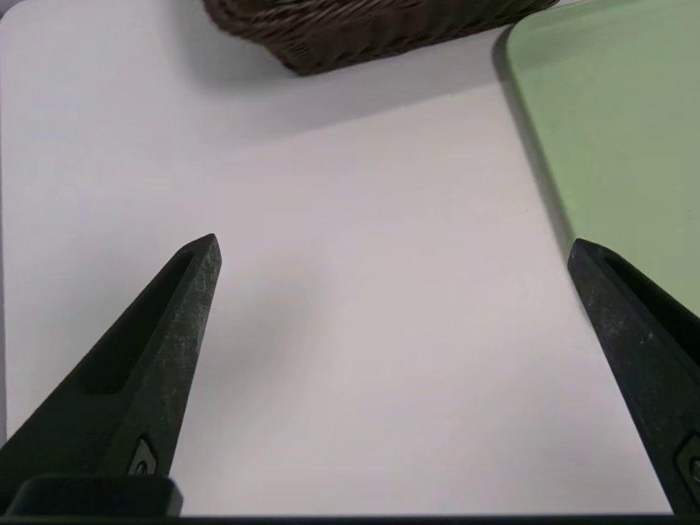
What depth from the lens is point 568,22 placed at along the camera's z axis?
37.1cm

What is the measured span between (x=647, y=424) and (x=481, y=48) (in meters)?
0.356

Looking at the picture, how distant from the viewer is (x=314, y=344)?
0.328 m

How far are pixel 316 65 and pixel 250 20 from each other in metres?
0.072

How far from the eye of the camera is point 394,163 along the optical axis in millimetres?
358

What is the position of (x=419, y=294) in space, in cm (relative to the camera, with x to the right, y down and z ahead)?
(4.9, 2.3, 32.9)

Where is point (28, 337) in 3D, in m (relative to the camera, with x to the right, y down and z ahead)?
(-0.242, 0.056, 0.352)

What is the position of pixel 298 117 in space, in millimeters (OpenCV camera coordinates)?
(-41, -116, 378)

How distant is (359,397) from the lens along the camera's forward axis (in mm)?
315

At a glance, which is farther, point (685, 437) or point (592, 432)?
point (592, 432)

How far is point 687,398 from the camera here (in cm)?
7.7

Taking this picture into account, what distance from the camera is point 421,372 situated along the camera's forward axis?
12.40 inches

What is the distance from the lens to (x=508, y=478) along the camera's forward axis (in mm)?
292

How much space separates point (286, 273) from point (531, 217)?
0.182 meters

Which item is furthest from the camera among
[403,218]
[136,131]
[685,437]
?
[136,131]

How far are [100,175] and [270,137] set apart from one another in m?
0.143

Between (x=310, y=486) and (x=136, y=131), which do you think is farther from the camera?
(x=136, y=131)

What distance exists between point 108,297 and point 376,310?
0.202 meters

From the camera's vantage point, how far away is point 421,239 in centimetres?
34.0

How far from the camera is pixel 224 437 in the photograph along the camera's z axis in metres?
0.317

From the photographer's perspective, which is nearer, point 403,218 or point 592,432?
point 592,432

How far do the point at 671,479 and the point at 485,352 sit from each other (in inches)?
9.27

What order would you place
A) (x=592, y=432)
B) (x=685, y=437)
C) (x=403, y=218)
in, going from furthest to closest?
(x=403, y=218) > (x=592, y=432) > (x=685, y=437)
